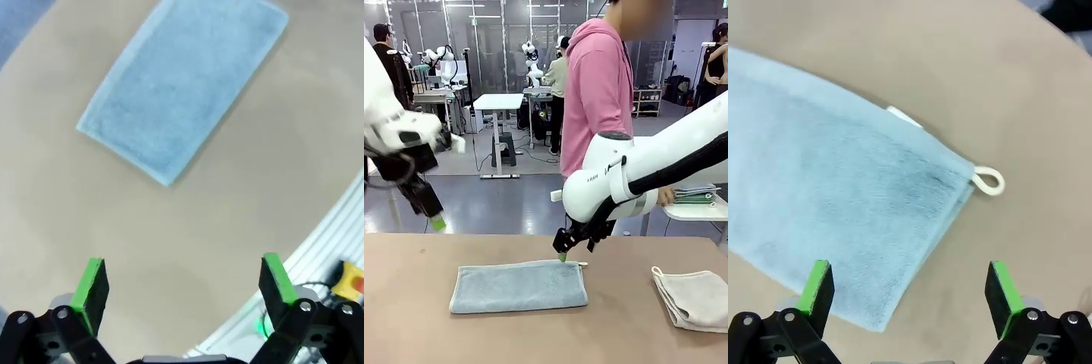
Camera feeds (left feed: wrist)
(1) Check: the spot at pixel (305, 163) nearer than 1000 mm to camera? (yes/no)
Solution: yes
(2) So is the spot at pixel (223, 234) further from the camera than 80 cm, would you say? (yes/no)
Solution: no
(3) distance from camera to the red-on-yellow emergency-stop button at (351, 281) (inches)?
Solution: That's 20.9 in.
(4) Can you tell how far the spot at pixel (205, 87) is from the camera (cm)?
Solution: It's 39.5 cm away.
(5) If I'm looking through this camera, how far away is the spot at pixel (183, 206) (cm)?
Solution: The depth is 42.1 cm.
